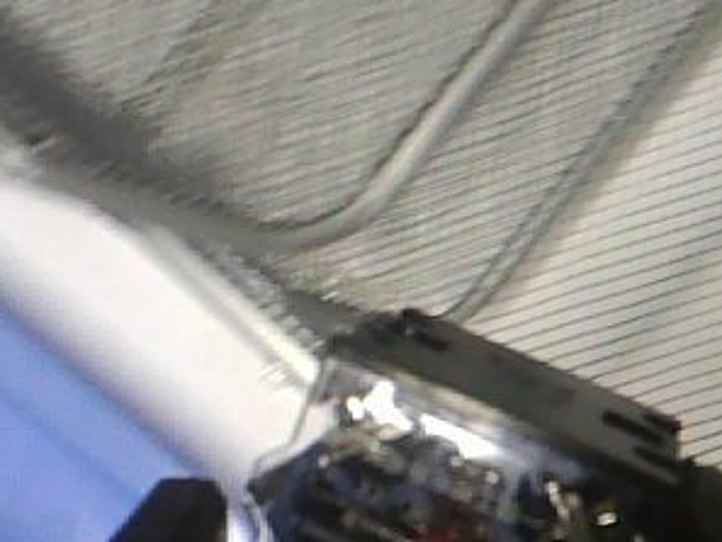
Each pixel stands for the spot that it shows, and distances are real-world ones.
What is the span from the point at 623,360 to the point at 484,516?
25.9cm

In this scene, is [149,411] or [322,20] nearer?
[322,20]

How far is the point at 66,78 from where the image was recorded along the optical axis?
0.720 ft

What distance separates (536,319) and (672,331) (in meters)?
0.04

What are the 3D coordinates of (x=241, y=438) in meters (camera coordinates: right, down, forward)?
(-0.037, 0.052, 0.370)

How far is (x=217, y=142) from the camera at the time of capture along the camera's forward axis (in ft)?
0.71

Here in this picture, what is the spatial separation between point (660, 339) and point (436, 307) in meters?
0.07

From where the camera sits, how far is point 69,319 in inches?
14.90

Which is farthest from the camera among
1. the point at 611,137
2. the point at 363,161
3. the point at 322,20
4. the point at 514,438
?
the point at 611,137

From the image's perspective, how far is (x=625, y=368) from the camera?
1.168 feet

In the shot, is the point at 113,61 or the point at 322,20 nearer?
the point at 113,61

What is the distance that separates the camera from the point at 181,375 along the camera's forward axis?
37.4 cm

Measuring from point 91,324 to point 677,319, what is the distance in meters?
0.18

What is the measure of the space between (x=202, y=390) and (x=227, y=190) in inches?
6.82

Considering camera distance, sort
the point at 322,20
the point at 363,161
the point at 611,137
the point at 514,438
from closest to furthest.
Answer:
the point at 514,438, the point at 363,161, the point at 322,20, the point at 611,137

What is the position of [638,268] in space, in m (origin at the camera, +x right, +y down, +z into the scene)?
(0.085, -0.001, 0.361)

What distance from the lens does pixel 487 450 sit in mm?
108

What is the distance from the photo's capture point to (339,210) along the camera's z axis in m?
0.21

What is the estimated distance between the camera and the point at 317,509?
0.360 feet

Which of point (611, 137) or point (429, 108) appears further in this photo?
point (611, 137)

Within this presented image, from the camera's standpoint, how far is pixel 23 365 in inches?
13.72

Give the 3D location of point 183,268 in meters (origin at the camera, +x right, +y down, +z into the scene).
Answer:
(-0.055, -0.001, 0.378)

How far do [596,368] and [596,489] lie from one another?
256 mm
